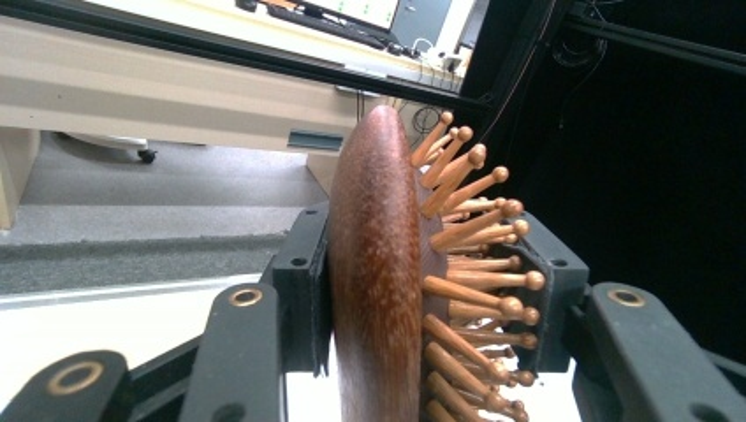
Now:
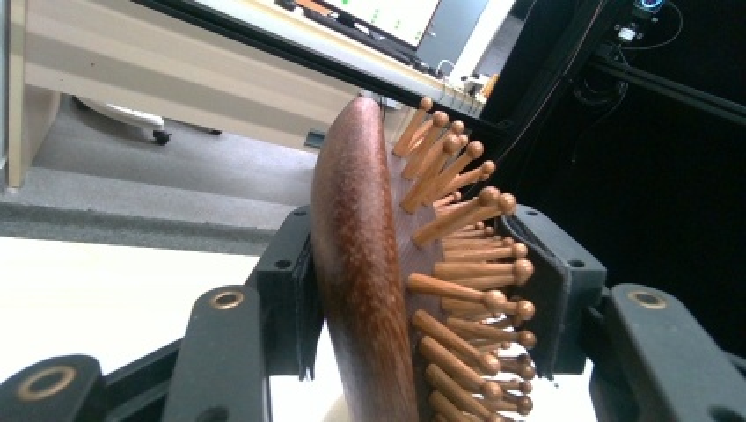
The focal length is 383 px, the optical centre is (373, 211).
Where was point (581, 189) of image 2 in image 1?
[572, 154]
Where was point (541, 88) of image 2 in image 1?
[518, 57]
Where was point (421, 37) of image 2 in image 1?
[392, 18]
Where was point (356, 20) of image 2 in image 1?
[323, 10]
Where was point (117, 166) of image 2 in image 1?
[105, 192]
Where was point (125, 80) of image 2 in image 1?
[96, 107]
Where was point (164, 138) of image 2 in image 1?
[150, 156]
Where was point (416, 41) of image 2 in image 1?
[387, 23]
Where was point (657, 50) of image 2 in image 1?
[633, 1]
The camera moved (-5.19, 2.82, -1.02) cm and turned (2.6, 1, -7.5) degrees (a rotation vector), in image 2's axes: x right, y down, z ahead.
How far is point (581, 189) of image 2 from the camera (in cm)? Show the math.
Match in image 1: (572, 154)
Lens distortion: small
With the camera's turn undone = (572, 154) rotated by (-2.6, -1, 7.5) degrees = (567, 198)
Shift in x = 567 - 581 = -14 px
Pixels from centre = 567 - 373 = 194 px
Depth = (focal length * move right - pixels from centre * move ahead) / shift = (383 * (-5.19) - 194 * (-1.02)) / (-14) = (-1987.77 - (-197.88)) / (-14) = -1789.89 / (-14) = 127.8 cm
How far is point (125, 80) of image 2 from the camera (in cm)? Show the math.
Match in image 1: (96, 107)
Lens distortion: small
With the camera's turn undone = (96, 107) rotated by (-2.6, -1, 7.5) degrees = (104, 89)
Shift in x = 104 - 125 = -21 px
Pixels from centre = 104 - 373 = -269 px
Depth = (focal length * move right - pixels from centre * move ahead) / shift = (383 * (-5.19) - (-269) * (-1.02)) / (-21) = (-1987.77 - 274.38) / (-21) = -2262.15 / (-21) = 107.7 cm
